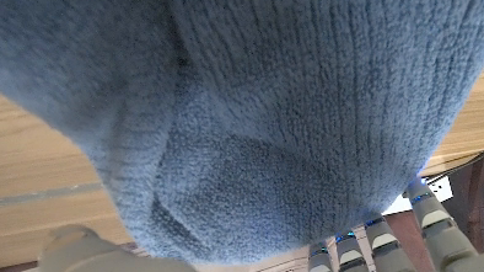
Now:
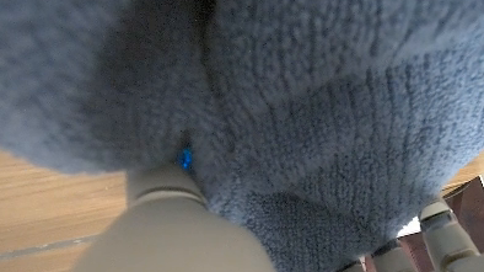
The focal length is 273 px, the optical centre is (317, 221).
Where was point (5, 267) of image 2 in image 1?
[39, 210]
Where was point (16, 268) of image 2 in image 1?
[48, 213]
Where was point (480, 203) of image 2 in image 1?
out of view
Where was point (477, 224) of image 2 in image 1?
out of view
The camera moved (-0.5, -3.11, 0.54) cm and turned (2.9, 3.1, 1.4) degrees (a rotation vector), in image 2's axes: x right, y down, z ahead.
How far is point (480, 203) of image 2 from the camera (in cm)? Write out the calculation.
In image 1: out of view, so can't triangulate
Estimated depth ≈ 65.7 cm
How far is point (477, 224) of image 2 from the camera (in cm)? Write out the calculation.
In image 1: out of view, so can't triangulate
Estimated depth ≈ 65.4 cm
